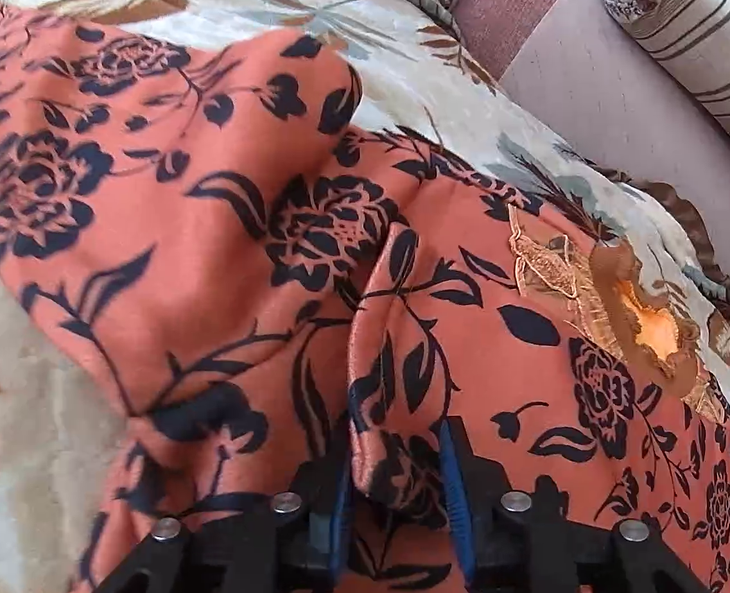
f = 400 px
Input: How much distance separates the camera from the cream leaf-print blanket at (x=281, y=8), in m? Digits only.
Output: 0.269
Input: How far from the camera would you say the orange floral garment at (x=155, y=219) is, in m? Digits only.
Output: 0.106
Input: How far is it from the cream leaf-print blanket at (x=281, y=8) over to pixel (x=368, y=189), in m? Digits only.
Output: 0.240
